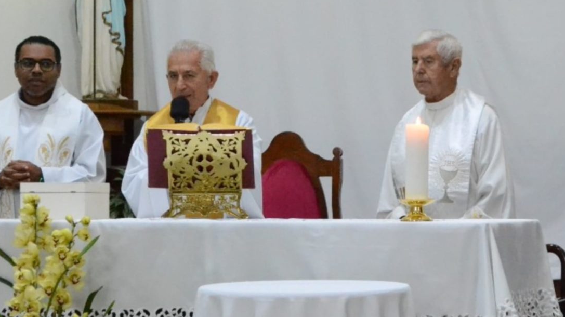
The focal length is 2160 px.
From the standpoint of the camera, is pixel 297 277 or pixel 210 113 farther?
pixel 210 113

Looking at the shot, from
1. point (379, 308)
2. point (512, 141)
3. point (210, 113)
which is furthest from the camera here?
point (512, 141)

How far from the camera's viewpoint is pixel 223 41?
12336 millimetres

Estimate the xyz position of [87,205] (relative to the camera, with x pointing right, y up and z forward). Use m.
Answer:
(-0.56, -0.13, 6.21)

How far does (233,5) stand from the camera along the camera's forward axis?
12.4m

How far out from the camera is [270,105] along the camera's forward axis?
12200 millimetres

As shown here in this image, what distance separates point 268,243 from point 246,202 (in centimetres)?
167

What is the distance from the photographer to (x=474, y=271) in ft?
17.9

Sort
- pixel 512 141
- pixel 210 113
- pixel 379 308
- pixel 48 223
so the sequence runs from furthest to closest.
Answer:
pixel 512 141 → pixel 210 113 → pixel 48 223 → pixel 379 308

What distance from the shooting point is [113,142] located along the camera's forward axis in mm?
12005

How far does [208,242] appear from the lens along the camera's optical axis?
5.74 meters

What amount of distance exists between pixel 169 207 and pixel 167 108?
1.60 metres

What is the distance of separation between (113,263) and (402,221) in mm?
795

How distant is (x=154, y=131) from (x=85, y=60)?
5.70 metres

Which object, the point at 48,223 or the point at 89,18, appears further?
the point at 89,18

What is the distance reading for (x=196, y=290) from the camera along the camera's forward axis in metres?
5.75

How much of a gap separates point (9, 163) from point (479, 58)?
3.70m

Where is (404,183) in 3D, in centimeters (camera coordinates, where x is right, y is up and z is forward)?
(50, -10, 878)

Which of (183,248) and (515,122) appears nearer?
(183,248)

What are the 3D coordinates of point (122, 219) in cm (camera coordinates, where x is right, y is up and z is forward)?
(-45, -17, 606)

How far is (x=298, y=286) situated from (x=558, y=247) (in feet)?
8.54

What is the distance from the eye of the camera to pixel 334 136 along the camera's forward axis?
11997mm

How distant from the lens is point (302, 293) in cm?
490
